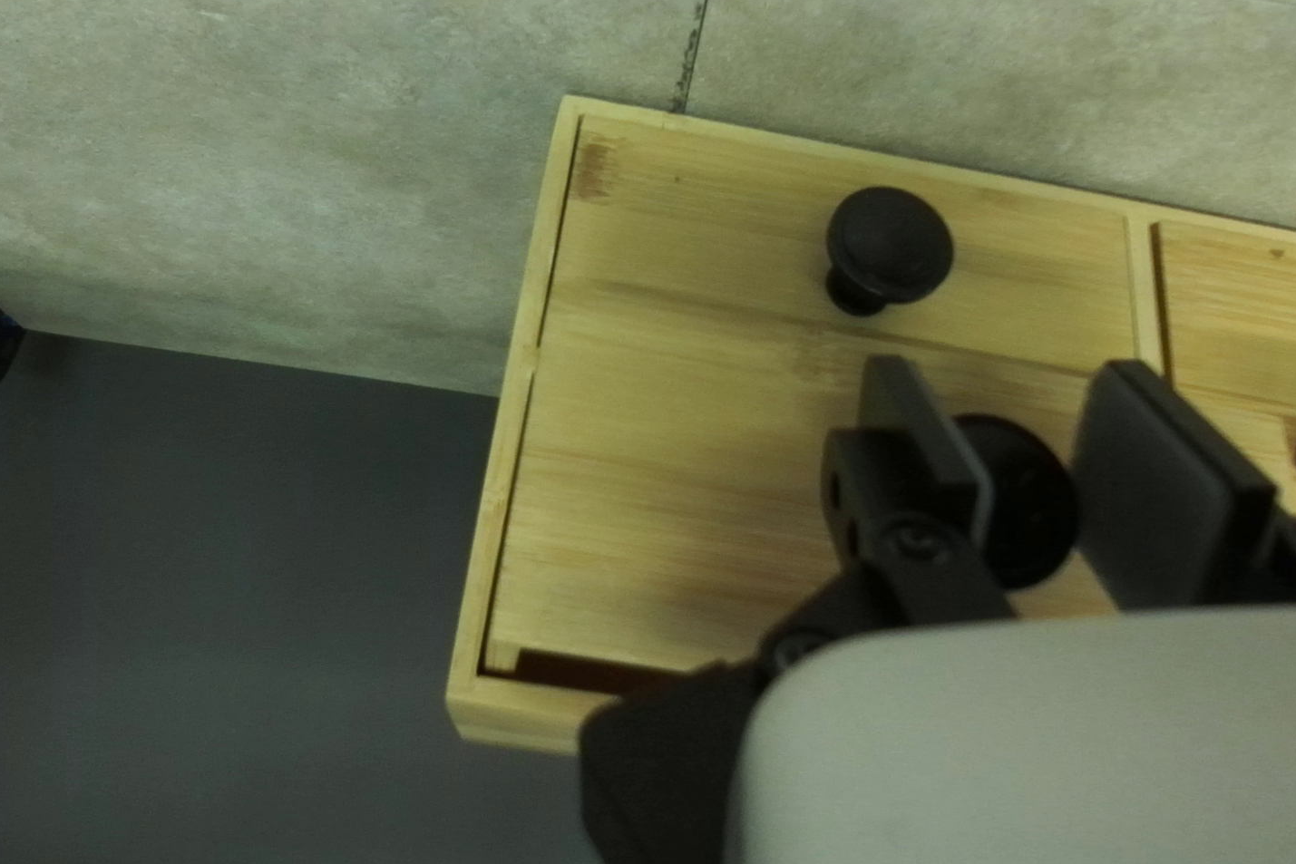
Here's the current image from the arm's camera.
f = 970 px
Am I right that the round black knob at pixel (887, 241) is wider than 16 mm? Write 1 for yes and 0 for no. 1
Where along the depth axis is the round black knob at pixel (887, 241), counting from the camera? about 213 mm
